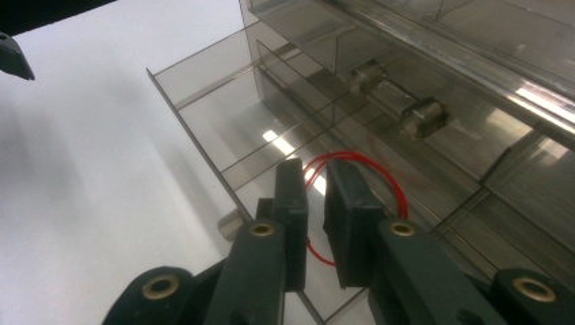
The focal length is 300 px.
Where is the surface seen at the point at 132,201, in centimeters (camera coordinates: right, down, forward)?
(-10.0, 2.5, 19.0)

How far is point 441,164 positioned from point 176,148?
172mm

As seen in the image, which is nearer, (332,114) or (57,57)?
(332,114)

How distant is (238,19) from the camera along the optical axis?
0.312 m

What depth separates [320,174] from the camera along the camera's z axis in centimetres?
18.9

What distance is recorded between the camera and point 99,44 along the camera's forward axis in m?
0.305

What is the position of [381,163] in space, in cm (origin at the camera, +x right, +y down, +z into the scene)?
(4.5, 0.0, 14.0)

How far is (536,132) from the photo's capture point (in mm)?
71

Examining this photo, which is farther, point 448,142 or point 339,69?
point 339,69

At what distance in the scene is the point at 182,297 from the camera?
0.180 ft

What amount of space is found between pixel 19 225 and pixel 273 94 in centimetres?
18.3

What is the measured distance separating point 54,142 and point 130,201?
0.313 feet

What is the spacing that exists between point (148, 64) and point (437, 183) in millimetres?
269

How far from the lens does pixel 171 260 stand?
165 millimetres

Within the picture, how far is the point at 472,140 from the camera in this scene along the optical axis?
8.8cm

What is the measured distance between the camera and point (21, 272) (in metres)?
0.168

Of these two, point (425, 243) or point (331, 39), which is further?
point (331, 39)

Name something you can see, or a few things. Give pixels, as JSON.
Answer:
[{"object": "clear cylindrical handle", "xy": [400, 102]}, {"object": "thin red rubber band", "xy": [366, 165]}]
